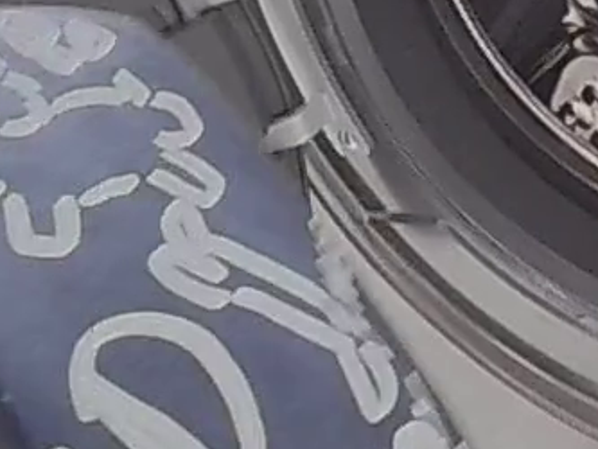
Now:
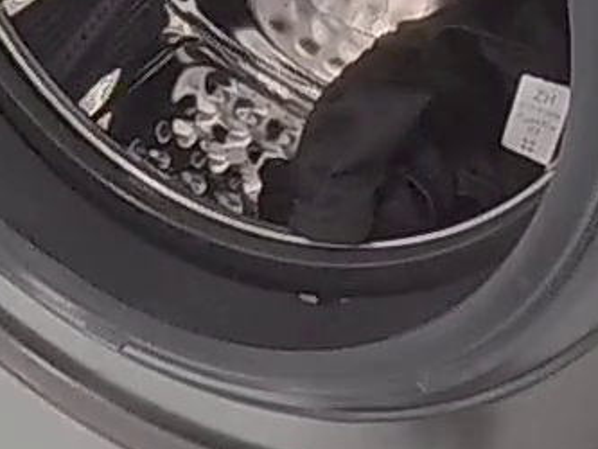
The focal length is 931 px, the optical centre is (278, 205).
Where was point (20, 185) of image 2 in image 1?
[483, 157]
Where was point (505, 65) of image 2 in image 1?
out of view
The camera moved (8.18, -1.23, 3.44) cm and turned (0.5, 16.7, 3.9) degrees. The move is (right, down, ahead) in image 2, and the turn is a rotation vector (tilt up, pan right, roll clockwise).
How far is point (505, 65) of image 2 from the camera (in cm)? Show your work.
Same point in image 1: out of view, so can't triangulate
Depth ~ 35.7 cm
